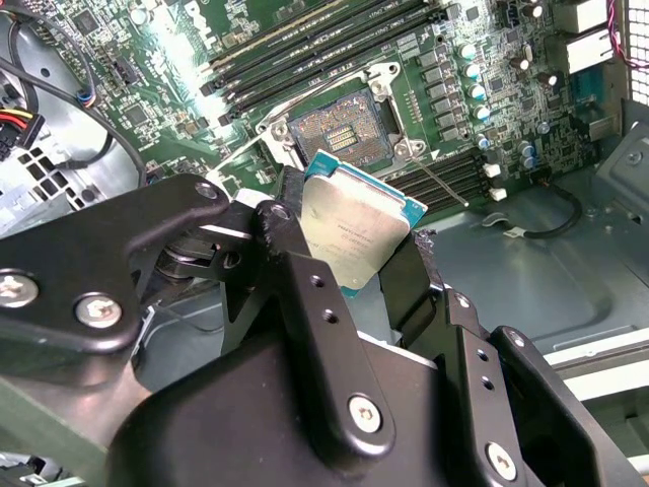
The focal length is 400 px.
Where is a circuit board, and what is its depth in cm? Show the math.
Position in the image: (197, 76)
Endpoints: (98, 108), (578, 108)
Apparent span = 578 − 98 = 480 px
Actual span ≈ 32.2 cm
Depth = focal length × actual span ÷ apparent span = 400 × 32.2 ÷ 480 = 26.8 cm
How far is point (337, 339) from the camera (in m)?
0.07
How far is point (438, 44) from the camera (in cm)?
24.4
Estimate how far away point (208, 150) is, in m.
0.28
